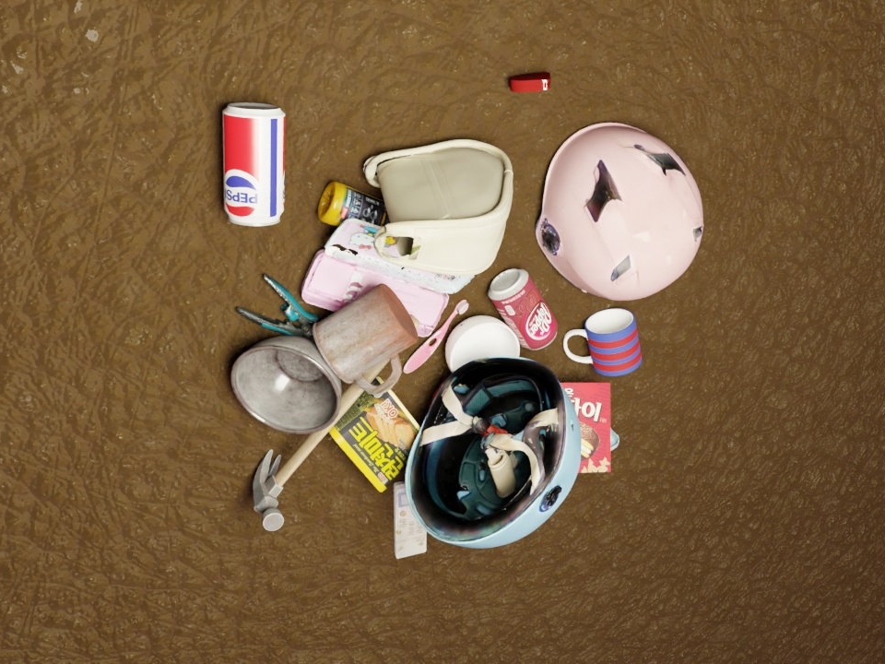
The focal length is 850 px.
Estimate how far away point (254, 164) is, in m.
0.952
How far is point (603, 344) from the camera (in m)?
1.249
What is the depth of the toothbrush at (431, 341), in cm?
119.8
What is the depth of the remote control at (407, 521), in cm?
130.6
